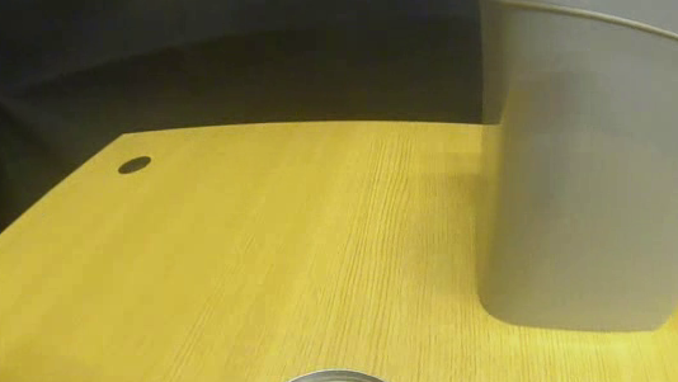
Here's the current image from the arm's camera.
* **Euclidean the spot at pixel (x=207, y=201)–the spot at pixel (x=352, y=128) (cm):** 24.8
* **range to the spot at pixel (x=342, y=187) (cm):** 44.7
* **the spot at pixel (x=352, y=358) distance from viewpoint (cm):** 25.3
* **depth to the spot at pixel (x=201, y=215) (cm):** 42.3
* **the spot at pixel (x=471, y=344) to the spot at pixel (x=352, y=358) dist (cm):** 8.6
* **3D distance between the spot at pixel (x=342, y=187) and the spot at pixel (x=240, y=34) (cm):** 33.4
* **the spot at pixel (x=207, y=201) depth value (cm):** 44.5
